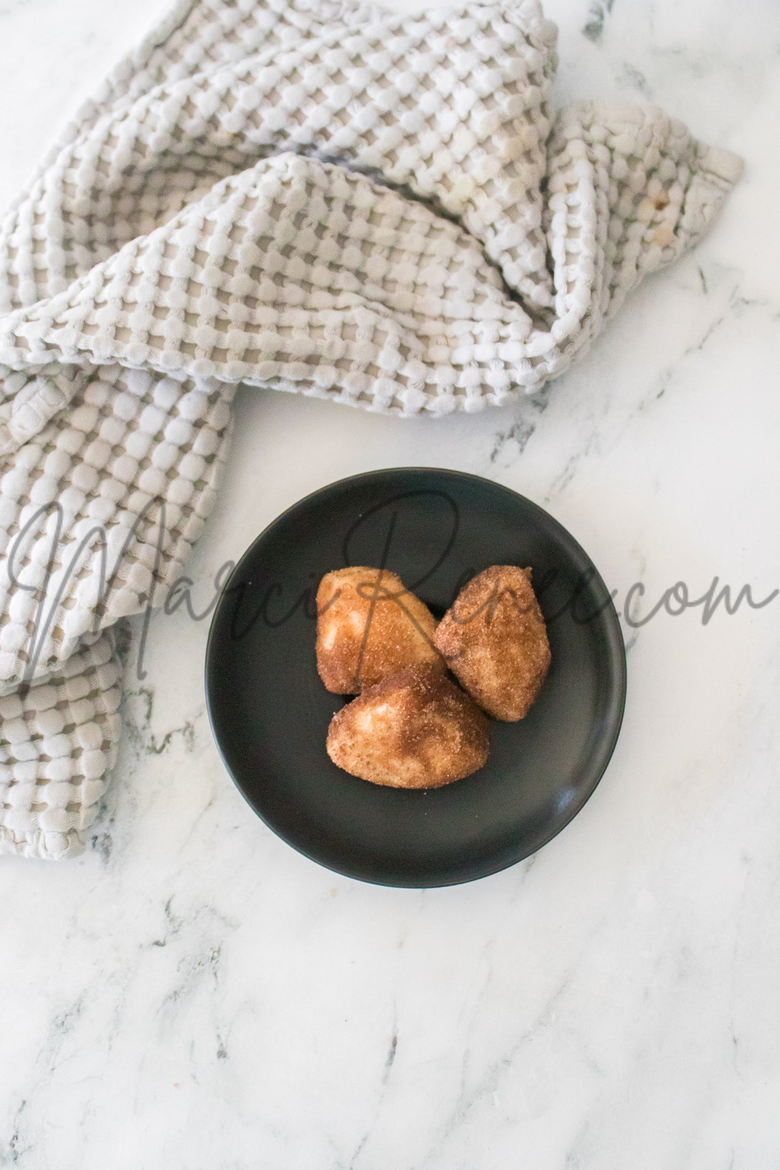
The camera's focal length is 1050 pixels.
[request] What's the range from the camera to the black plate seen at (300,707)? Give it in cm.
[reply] 53.4
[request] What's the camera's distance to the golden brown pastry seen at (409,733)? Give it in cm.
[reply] 49.1
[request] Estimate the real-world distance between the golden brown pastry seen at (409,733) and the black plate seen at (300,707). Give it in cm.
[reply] 7.0
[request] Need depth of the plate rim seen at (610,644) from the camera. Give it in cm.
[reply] 50.7
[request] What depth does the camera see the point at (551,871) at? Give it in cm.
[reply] 54.7
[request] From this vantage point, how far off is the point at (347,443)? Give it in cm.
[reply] 55.8
